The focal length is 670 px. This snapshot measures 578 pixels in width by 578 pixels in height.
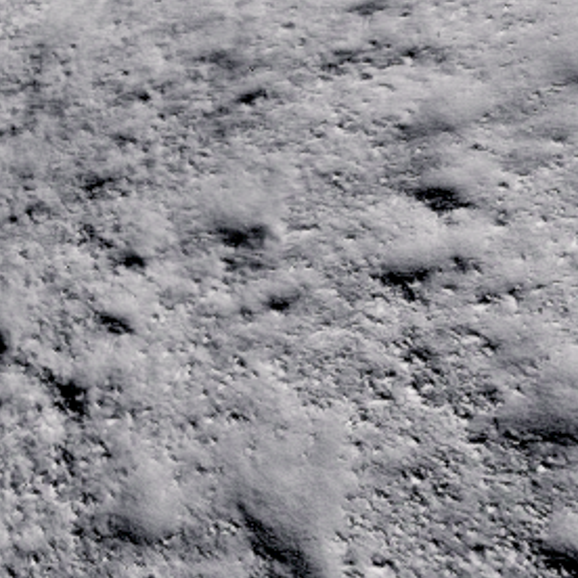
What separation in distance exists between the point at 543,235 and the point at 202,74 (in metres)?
6.72

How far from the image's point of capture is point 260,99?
34.5 ft

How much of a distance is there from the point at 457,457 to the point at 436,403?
58cm

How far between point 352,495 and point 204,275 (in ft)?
12.0

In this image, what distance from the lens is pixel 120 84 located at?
1288 cm

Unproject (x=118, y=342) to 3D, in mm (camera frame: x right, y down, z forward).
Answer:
(-2217, 691, 8433)

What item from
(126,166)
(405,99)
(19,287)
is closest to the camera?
(405,99)

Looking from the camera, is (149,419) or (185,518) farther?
(149,419)

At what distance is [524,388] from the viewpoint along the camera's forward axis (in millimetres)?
6195

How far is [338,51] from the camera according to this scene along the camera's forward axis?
10.4 meters

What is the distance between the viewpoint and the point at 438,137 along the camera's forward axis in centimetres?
856

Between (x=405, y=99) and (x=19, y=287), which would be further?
(x=19, y=287)

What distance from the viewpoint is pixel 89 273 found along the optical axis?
9.63m

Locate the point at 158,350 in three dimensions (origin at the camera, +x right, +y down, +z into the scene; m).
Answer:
(-1.62, 0.76, 8.07)

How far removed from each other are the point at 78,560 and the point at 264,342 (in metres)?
3.13

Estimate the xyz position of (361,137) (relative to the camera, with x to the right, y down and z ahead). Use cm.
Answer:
(81, -181, 911)

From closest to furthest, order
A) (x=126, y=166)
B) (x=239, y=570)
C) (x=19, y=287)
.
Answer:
(x=239, y=570) → (x=19, y=287) → (x=126, y=166)

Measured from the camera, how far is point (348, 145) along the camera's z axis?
29.9 ft

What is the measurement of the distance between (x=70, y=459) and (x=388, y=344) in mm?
3831

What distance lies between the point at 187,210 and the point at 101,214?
5.62 feet

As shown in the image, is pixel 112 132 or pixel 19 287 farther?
pixel 112 132

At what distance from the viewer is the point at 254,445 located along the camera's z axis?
672 cm

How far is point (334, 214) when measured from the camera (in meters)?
8.41
